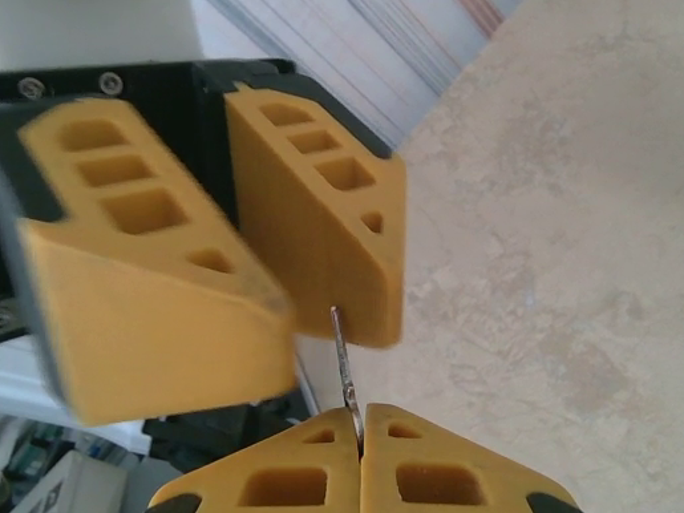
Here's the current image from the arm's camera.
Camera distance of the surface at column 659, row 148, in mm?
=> ~380 millimeters
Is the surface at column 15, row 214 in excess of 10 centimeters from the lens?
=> no
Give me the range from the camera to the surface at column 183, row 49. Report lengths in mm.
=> ~141 millimeters
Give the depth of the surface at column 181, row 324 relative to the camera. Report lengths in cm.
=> ~7.3 centimeters
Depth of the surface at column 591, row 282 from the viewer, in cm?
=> ~36.6 centimeters
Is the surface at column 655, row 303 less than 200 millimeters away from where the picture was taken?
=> no
